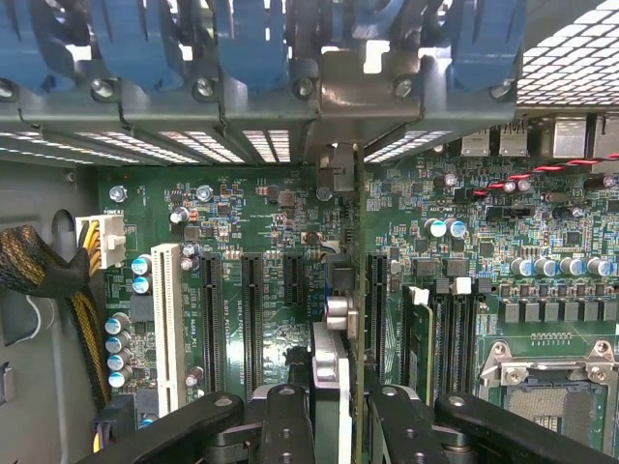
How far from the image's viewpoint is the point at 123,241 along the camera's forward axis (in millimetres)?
179

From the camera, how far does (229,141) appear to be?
10.8 centimetres

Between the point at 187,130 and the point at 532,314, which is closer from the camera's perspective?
the point at 187,130

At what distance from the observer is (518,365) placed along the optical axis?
7.76 inches

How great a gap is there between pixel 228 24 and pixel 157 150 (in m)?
0.075

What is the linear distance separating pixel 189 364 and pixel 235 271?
0.177ft

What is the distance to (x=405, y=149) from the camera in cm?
12.8

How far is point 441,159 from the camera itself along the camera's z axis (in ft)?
0.616

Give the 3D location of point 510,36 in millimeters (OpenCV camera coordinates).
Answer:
(35, -34, 65)

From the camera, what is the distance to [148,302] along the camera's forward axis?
18.6cm

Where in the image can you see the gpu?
[359, 290]

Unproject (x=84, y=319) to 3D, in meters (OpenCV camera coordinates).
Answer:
(-0.104, 0.038, 0.175)

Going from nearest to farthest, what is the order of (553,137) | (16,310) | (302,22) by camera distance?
1. (302,22)
2. (16,310)
3. (553,137)

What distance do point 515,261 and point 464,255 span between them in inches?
1.03

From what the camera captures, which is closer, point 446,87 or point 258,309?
point 446,87

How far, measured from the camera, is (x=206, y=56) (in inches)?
2.95

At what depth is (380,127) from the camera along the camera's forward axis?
0.293 ft

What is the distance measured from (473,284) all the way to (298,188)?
0.097m
